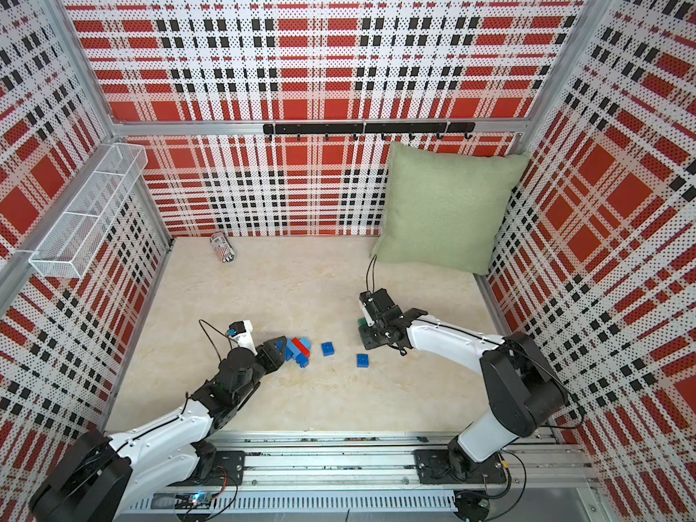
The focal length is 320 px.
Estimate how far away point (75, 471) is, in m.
0.43
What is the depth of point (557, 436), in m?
0.83
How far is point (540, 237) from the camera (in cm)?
90.4
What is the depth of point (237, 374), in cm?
63.5
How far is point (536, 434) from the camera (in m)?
0.81
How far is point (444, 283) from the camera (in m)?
1.10
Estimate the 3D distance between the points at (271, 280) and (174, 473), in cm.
65.3
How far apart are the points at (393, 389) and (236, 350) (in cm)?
46.7
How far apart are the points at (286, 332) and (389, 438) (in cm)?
39.7
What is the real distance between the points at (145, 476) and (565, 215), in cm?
108.8
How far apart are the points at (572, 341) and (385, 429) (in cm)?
52.0
